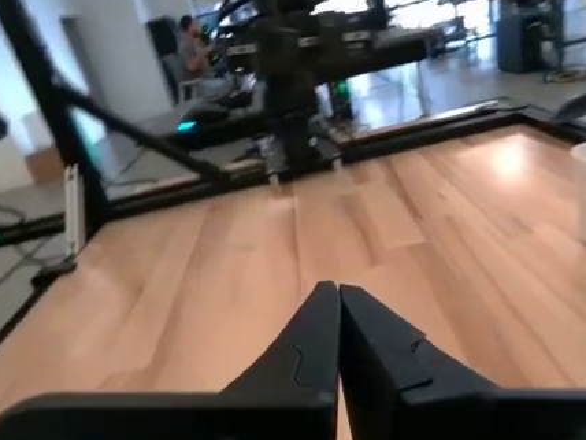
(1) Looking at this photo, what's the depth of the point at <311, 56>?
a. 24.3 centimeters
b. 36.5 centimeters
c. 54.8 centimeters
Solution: c. 54.8 centimeters
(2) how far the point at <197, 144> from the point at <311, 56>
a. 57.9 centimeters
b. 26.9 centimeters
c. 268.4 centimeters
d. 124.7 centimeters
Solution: a. 57.9 centimeters
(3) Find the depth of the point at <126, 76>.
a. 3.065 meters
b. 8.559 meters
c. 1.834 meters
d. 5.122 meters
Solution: d. 5.122 meters
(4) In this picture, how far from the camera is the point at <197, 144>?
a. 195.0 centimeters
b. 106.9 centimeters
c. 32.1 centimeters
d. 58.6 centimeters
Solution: b. 106.9 centimeters
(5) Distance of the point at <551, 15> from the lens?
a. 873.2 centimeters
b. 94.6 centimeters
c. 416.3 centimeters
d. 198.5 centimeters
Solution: c. 416.3 centimeters
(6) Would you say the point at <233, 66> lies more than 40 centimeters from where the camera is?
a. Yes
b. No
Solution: a. Yes
